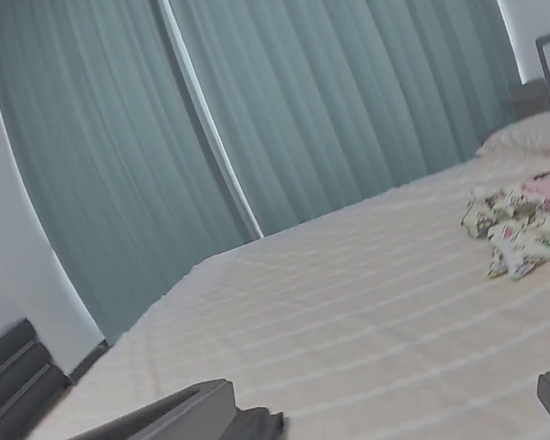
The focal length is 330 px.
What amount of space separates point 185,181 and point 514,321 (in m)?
1.953

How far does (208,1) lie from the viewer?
175.7 cm

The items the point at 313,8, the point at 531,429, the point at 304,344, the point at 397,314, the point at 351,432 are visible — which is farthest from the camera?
the point at 313,8

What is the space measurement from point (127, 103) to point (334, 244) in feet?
5.445

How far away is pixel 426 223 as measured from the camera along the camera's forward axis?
2.994 ft

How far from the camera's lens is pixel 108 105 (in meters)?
2.059

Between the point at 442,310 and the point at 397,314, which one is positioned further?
the point at 397,314

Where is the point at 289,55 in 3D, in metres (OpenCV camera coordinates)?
(0.045, -0.903, 1.751)

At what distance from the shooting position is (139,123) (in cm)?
204.8

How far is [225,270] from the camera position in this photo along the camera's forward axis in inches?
55.94

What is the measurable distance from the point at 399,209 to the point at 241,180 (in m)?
1.086

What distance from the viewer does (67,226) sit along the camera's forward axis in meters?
2.340

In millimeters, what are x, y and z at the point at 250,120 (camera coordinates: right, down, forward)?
(-154, -560, 1896)

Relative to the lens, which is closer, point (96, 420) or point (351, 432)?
point (351, 432)

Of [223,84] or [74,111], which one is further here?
[74,111]

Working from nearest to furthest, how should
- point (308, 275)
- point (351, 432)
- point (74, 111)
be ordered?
point (351, 432), point (308, 275), point (74, 111)

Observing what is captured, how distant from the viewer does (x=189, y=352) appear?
0.830 m

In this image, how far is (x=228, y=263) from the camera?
1.530 m

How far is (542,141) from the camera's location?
88.7 centimetres

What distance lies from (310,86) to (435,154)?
813 millimetres

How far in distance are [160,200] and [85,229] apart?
65.0 cm

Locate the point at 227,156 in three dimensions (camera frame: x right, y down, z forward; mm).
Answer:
(-282, -363, 1981)

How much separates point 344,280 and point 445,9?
1661 millimetres
